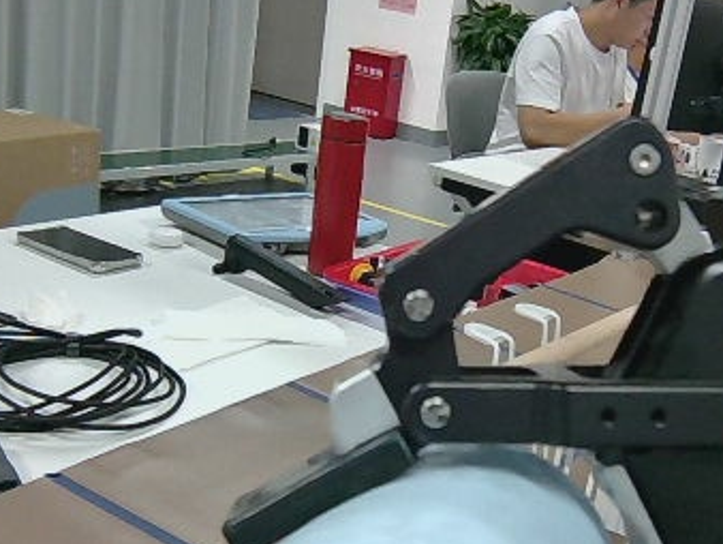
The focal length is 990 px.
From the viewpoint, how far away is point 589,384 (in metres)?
0.174

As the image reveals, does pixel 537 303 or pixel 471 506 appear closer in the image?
pixel 471 506

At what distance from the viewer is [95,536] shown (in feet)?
2.035

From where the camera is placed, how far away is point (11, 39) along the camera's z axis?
12.762 feet

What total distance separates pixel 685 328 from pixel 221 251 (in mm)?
1286

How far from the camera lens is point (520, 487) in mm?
172

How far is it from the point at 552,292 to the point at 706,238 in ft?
3.381

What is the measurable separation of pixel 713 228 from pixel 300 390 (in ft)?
2.208

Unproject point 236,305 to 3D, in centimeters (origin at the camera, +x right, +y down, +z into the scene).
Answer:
(-15.4, 4.2, 125.0)

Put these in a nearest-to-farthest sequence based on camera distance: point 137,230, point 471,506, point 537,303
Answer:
point 471,506, point 537,303, point 137,230

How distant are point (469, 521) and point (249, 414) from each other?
0.665m

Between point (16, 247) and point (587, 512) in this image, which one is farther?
point (16, 247)

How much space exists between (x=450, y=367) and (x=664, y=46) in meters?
1.188

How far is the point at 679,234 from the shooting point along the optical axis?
181mm

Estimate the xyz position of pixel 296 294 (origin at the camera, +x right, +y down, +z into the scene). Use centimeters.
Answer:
(-8.3, 3.0, 129.3)

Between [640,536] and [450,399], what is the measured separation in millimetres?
45

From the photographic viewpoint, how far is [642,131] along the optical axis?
176 millimetres

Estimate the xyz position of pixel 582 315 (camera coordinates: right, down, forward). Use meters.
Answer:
(0.256, 0.051, 1.132)

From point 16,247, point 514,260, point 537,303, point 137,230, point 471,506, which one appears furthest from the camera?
point 137,230

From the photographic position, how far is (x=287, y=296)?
1300mm

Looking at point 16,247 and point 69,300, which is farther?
point 16,247

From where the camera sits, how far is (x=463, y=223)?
0.177m

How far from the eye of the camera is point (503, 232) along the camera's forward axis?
0.578ft
